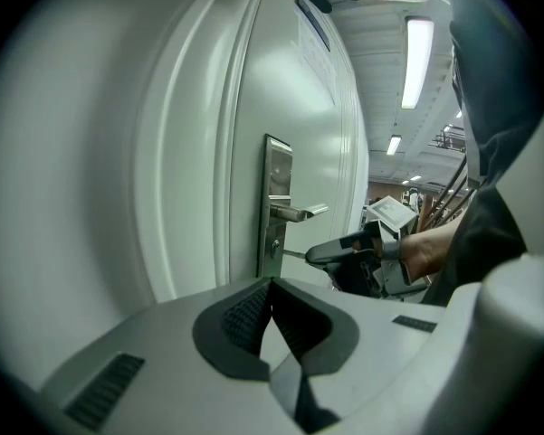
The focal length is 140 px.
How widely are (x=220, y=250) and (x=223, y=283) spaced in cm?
5.7

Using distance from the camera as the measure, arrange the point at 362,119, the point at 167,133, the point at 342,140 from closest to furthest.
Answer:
the point at 167,133 < the point at 342,140 < the point at 362,119

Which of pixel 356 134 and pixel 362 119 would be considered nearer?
pixel 356 134

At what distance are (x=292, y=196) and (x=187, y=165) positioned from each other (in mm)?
235

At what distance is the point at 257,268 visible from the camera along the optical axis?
255 mm

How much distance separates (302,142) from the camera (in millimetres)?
299

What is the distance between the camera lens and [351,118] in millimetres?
711

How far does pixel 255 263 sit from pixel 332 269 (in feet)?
0.448

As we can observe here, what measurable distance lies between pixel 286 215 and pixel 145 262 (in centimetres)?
19.4

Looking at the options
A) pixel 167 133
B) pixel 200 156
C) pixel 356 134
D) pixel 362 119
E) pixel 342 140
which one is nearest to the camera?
pixel 167 133

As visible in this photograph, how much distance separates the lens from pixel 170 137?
8.7 cm

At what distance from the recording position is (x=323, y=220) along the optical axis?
1.714 feet

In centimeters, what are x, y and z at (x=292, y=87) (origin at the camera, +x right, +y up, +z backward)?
(4.9, 28.7, -22.9)

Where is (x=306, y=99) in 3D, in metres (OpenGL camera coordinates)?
(0.091, 0.304, -0.278)

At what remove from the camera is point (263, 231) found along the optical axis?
0.772 ft

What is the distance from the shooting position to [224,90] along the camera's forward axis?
12.3 cm

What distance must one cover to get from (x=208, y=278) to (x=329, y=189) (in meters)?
0.515

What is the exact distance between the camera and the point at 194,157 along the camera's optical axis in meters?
0.115

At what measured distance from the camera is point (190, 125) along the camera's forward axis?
3.97 inches

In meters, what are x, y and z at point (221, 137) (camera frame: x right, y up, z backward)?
(-0.059, 0.094, -0.140)

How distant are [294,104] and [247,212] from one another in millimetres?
260

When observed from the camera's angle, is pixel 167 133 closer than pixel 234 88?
Yes

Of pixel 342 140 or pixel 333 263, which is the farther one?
pixel 342 140
